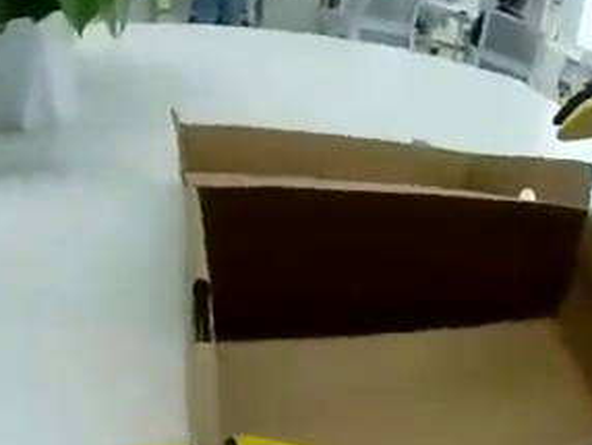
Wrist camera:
### Which one is closer up, point <348, 249> or point <274, 40>?
point <348, 249>

### Distance of point <533, 373> from the lens? A rough figure will do.
251 mm

### Estimate how far from the lens point <280, 299> is. A rough figure will do.
233 mm

